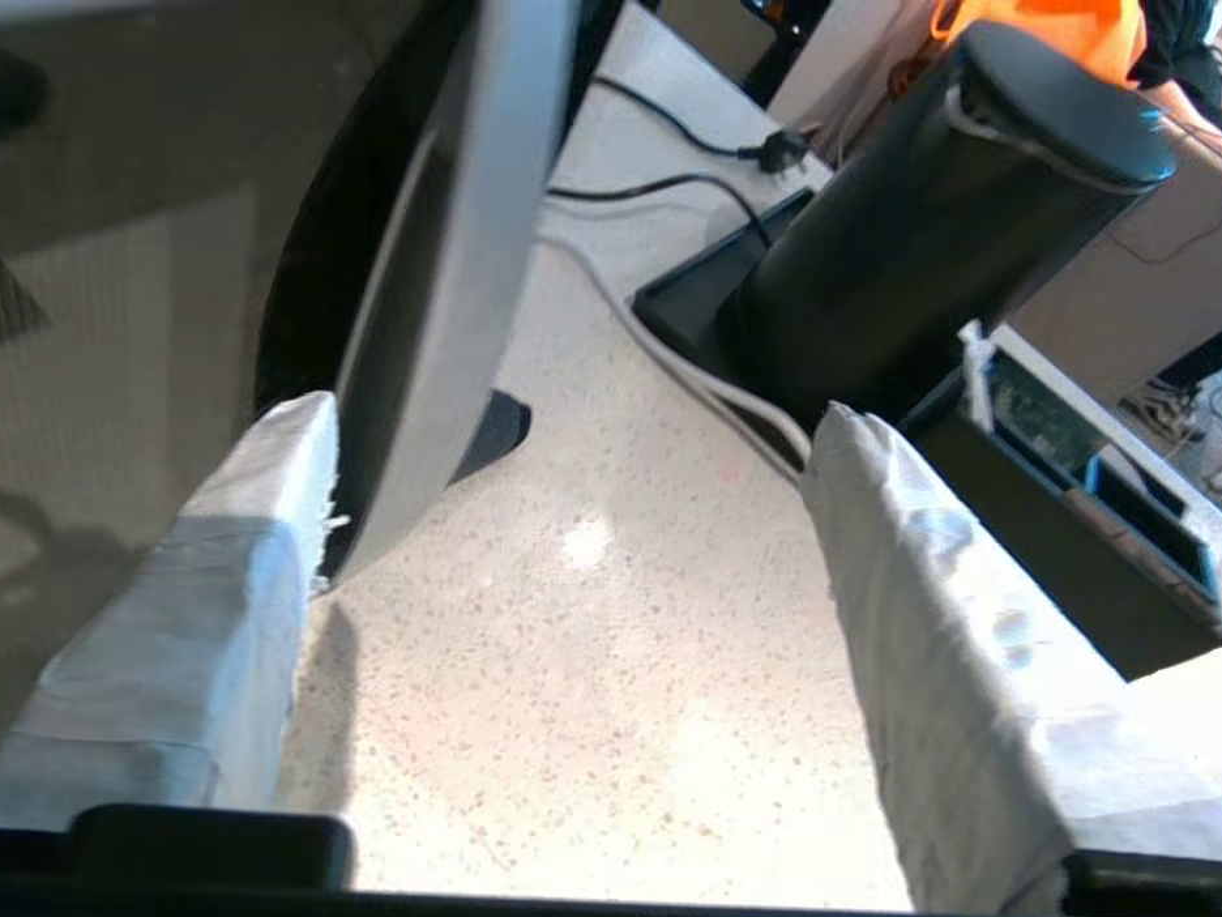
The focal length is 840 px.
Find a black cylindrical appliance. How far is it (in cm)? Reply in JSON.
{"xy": [934, 196], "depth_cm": 38.8}
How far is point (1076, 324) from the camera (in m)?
1.63
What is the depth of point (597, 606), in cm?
40.2
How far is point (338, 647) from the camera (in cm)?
35.4
